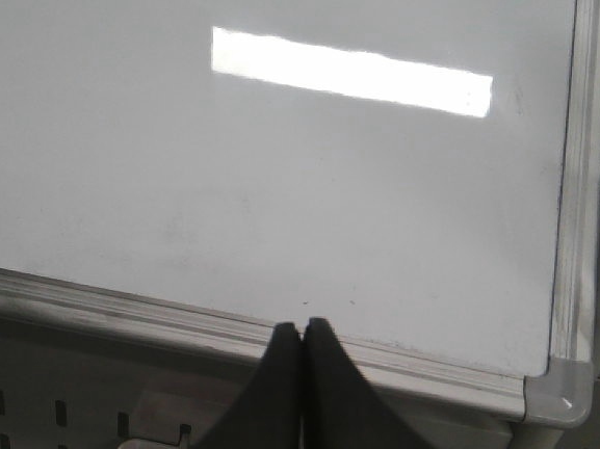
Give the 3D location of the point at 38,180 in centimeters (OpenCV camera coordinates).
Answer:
(-12.6, -2.1, 24.8)

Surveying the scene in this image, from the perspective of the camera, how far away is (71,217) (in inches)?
9.66

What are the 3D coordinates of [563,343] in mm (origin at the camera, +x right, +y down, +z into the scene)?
(124, 56, 242)

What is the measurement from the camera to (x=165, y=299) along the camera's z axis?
23.9 cm

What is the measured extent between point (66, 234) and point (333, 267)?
12.8 cm

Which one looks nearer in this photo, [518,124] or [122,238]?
[122,238]

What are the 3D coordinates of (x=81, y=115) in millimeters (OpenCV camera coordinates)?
(-109, -54, 256)

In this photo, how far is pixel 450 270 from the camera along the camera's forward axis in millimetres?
250

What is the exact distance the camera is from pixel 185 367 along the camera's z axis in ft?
0.86

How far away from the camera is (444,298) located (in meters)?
0.25

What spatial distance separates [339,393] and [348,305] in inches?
6.38

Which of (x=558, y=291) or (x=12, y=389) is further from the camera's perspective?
(x=12, y=389)

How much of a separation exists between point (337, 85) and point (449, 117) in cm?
6.1

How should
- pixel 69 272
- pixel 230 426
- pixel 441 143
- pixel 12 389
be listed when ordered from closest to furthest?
pixel 230 426 < pixel 69 272 < pixel 441 143 < pixel 12 389

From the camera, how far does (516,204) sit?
25.8 centimetres

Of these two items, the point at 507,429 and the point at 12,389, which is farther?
the point at 12,389

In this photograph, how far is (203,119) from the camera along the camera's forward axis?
10.22 inches

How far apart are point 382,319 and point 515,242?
0.08 metres

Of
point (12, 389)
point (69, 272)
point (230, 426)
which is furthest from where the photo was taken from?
point (12, 389)

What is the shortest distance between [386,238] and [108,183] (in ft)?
0.46

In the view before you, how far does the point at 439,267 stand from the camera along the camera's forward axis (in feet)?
0.82

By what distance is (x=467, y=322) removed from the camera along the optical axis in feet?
0.80

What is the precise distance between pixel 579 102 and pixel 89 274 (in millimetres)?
263
